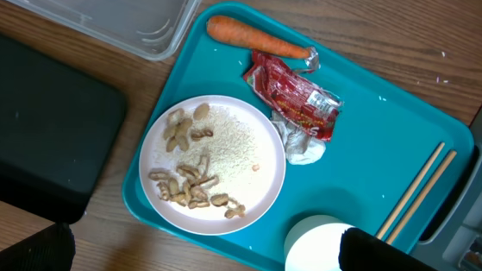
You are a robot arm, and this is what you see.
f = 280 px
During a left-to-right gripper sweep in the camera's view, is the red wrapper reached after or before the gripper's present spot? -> after
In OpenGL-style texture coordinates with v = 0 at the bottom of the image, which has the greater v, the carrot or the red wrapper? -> the carrot
